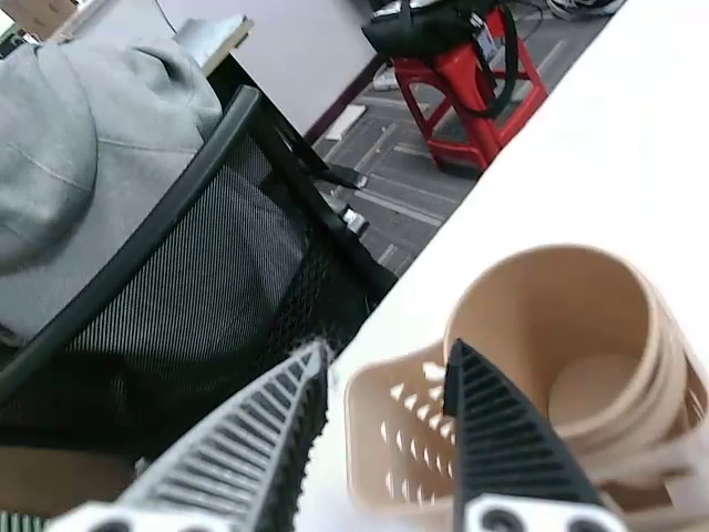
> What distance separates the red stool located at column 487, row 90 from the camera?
151.1 cm
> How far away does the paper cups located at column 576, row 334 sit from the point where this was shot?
22.9 cm
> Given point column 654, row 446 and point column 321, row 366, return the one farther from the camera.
point column 654, row 446
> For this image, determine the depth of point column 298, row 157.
210.1 cm
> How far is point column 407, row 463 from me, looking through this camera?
27.1 cm
